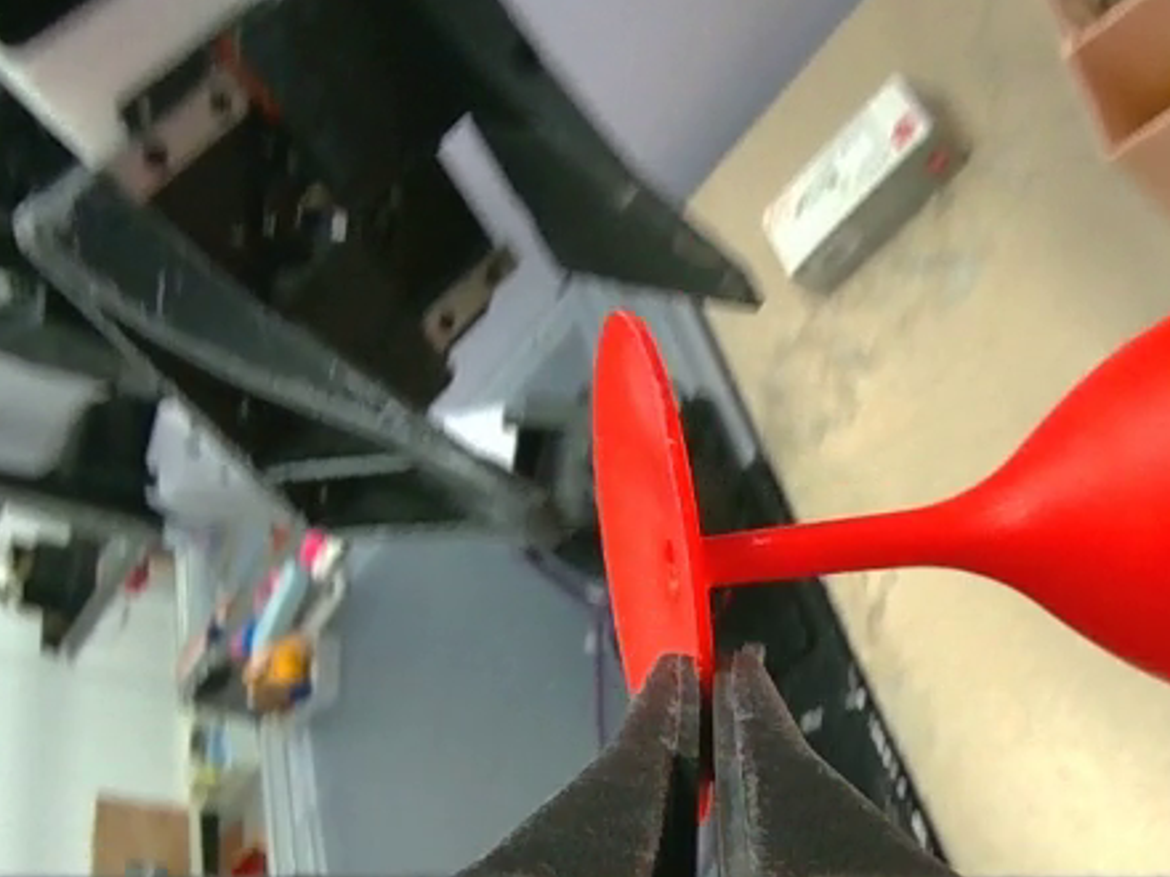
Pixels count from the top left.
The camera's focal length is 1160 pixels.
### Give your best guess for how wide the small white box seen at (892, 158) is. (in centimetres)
6.3 centimetres

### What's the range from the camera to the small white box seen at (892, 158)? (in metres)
The camera is 0.617 metres from the small white box seen at (892, 158).

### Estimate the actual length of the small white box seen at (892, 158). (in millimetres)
I'd say 114 millimetres.

